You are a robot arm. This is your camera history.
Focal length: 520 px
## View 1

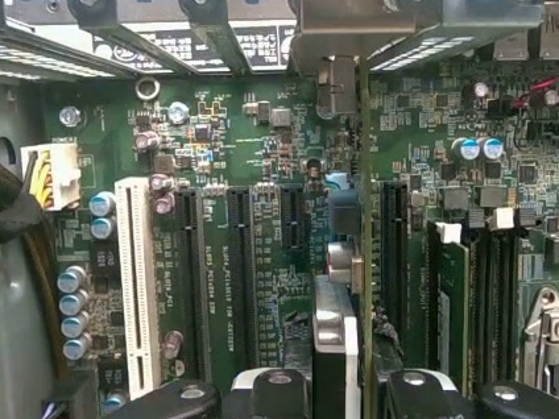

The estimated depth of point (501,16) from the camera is 10 centimeters.
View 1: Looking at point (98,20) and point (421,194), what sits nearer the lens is point (98,20).
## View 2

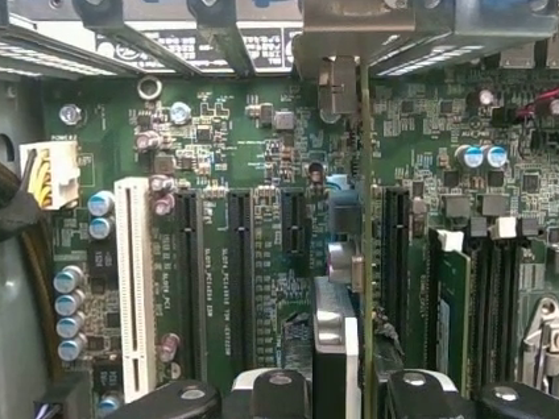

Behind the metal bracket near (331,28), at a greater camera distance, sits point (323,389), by 3 centimeters.
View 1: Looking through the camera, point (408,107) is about 21 centimeters away.
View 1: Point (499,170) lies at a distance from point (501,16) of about 13 centimeters.
